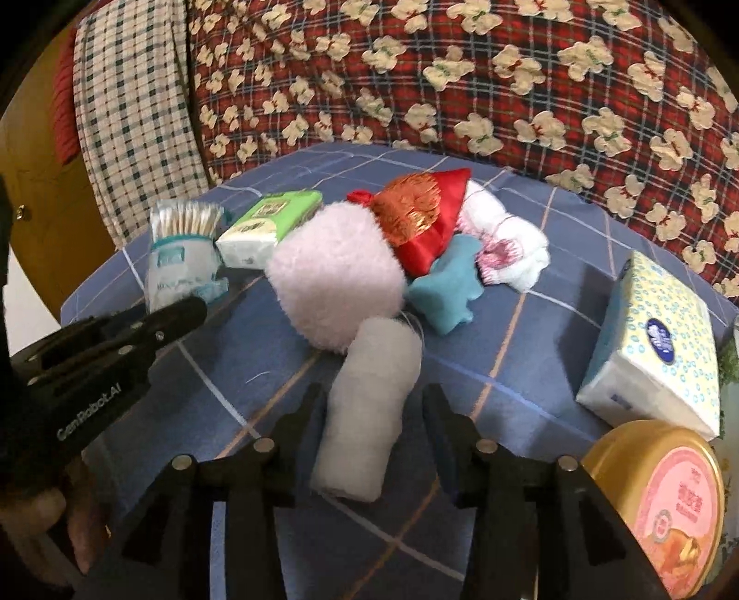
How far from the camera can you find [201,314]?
0.138m

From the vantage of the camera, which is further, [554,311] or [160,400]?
[554,311]

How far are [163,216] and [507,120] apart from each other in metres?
0.427

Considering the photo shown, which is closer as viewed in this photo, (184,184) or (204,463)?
(204,463)

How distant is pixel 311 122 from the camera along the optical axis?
511 millimetres

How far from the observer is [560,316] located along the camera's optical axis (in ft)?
0.558

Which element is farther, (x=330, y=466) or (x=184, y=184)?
(x=184, y=184)

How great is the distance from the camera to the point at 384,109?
1.298 feet

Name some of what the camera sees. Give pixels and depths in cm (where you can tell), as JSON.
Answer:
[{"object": "green tissue pack", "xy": [273, 222], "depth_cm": 15.6}, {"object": "white fluffy roll", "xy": [370, 397], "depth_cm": 10.8}, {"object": "round gold tin", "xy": [661, 499]}, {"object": "green checked fabric", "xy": [134, 93]}, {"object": "red flowered quilt", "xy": [508, 69]}, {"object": "pink fluffy puff", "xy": [333, 282], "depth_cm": 13.4}]

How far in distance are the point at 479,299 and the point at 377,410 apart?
0.115 meters

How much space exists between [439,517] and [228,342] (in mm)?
154

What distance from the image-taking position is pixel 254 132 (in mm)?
583

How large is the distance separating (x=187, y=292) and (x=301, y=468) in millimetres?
116

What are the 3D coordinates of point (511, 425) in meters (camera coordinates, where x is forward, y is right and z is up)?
(0.124, 0.069, -0.054)

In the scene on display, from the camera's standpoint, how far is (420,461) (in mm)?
116

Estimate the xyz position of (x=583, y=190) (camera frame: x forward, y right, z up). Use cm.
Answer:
(30.7, 31.6, 19.2)

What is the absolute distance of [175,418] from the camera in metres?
0.127

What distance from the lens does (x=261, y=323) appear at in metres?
0.175
